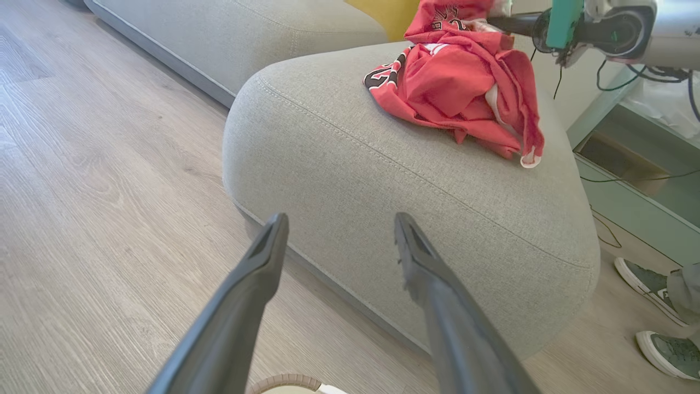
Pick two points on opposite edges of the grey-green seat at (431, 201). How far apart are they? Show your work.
Actual size ≈ 52.5 cm
Edge pixels: (223, 135), (600, 255)
Size in the image = √((600 - 223)² + (255 - 135)²) = 396 px
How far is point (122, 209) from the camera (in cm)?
52.1
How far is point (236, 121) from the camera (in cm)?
39.5
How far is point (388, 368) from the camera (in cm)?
45.7
